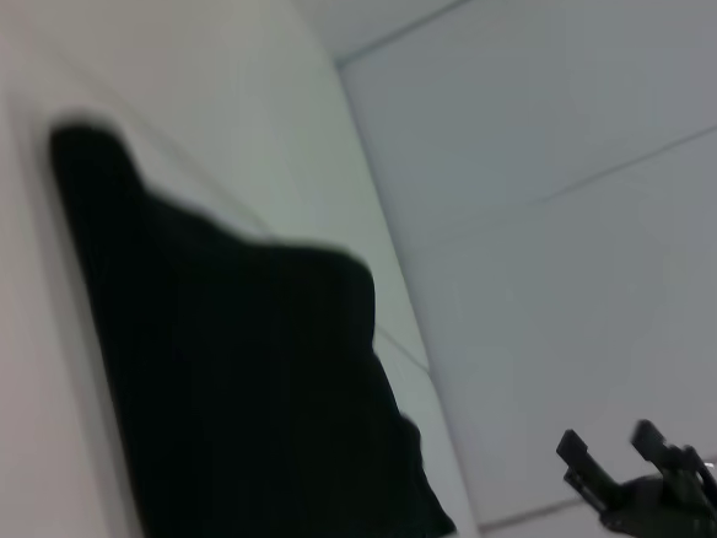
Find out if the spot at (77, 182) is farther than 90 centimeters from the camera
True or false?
False

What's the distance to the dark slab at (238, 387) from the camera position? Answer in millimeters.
Estimated at 417 millimeters.

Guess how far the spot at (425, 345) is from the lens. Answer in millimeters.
Around 1004 millimeters.

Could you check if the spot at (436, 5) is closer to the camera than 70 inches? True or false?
True

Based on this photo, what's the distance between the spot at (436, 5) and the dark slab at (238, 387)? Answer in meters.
The distance is about 0.935 meters.

